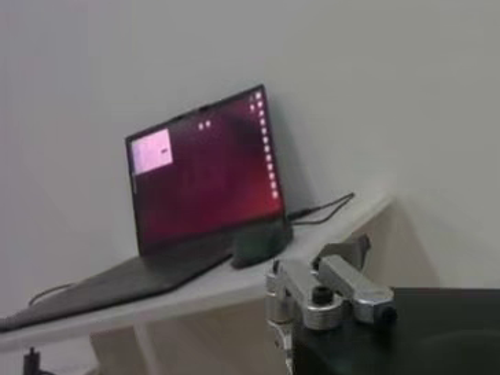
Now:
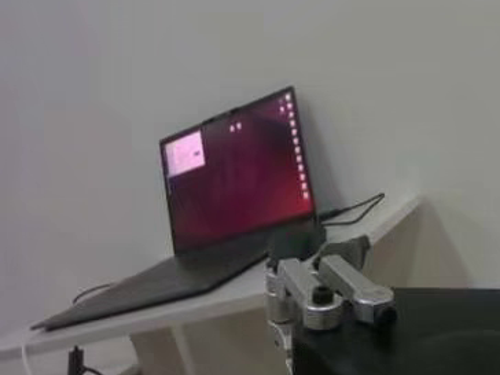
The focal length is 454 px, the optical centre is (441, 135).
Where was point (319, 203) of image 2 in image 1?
[289, 203]
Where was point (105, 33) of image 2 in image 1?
[68, 26]
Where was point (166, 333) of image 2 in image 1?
[128, 333]
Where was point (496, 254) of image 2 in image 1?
[464, 254]
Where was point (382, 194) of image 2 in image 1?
[352, 194]
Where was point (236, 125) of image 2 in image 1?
[206, 123]
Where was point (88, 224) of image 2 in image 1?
[48, 222]
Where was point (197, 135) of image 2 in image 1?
[164, 132]
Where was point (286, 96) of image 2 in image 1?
[256, 95]
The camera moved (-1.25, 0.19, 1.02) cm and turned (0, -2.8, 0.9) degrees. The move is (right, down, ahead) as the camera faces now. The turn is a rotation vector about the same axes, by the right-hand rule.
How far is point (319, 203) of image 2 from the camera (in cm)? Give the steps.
Match in image 1: (289, 203)
Lens distortion: small
With the camera's turn undone = (289, 203) rotated by (0, 2.8, -0.9) degrees = (314, 204)
Parallax in x = 314 - 319 = -5 px, too small to triangulate
Depth ≈ 88.9 cm
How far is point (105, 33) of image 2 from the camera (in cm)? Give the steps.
Match in image 1: (68, 26)
Lens distortion: too large to triangulate
Depth ≈ 99.0 cm
